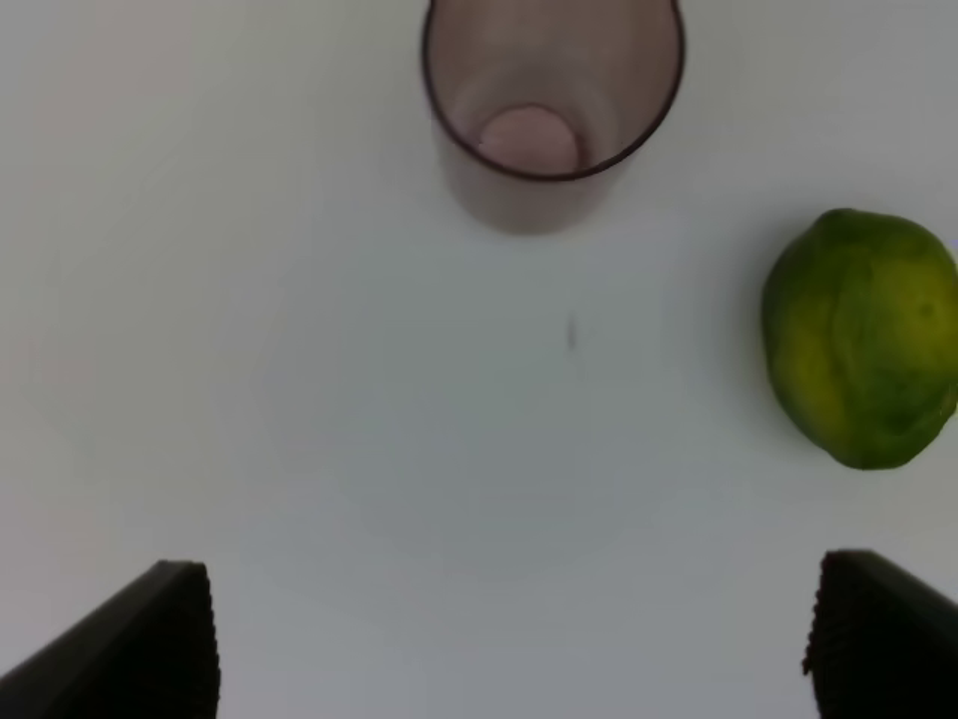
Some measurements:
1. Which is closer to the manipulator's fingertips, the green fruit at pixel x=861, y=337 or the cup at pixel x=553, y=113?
The green fruit is the closer one.
